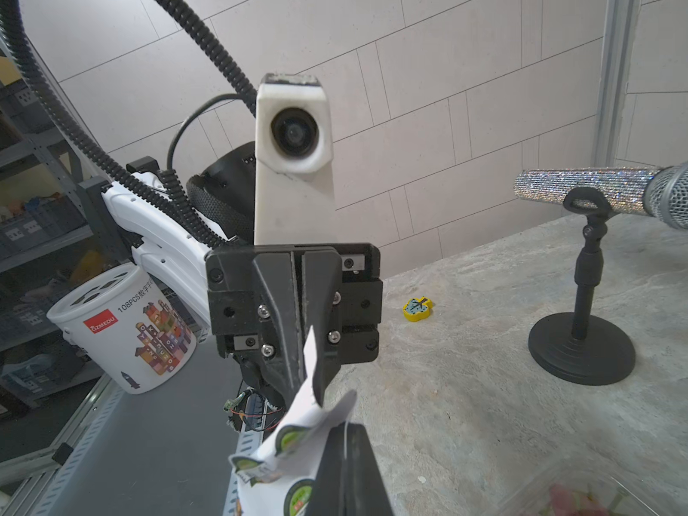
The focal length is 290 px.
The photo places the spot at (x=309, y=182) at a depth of 16.4 centimeters.
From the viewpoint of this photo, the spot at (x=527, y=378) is 39.1 centimeters away.
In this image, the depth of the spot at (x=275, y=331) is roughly 12.9 centimeters.
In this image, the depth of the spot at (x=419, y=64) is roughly 58.4 centimeters.
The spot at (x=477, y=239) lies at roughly 74.6 centimeters from the camera.
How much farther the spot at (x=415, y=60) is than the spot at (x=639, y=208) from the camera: 32.9 centimeters.
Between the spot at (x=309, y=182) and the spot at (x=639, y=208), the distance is 28.8 centimeters.
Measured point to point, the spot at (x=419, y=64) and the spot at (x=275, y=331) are 61.9 centimeters apart.
